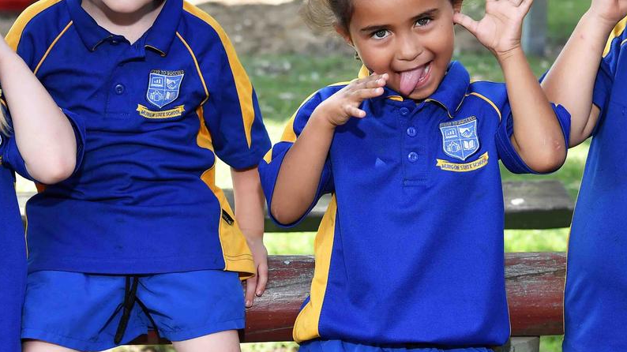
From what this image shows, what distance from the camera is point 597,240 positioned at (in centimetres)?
250

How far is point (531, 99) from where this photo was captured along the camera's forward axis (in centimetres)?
237

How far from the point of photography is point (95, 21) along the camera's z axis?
2.69 m

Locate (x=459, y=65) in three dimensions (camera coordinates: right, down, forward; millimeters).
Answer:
(355, -269, 2617)

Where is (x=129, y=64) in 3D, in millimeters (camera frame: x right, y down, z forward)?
(-449, -273, 2671)

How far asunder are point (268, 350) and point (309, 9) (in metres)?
1.78

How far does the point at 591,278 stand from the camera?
2.50 meters

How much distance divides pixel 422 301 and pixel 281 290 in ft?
1.66

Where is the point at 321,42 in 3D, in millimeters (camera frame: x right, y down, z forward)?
(61, -1093, 8869)

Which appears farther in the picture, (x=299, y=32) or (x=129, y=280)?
(x=299, y=32)

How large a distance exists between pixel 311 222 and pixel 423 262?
109 cm

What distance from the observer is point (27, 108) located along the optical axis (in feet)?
7.99

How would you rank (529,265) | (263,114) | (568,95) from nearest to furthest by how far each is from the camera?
1. (568,95)
2. (529,265)
3. (263,114)

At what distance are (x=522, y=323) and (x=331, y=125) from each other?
0.74 meters

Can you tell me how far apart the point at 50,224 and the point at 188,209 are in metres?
0.33

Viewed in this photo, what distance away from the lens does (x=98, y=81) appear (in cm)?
265

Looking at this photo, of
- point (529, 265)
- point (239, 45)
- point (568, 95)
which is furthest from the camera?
point (239, 45)

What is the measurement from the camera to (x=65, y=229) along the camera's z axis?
265cm

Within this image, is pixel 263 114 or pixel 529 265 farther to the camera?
pixel 263 114

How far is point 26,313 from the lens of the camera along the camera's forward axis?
257 centimetres

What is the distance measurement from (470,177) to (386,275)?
292 mm

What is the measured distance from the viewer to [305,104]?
2556mm

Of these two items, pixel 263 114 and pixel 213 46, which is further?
pixel 263 114
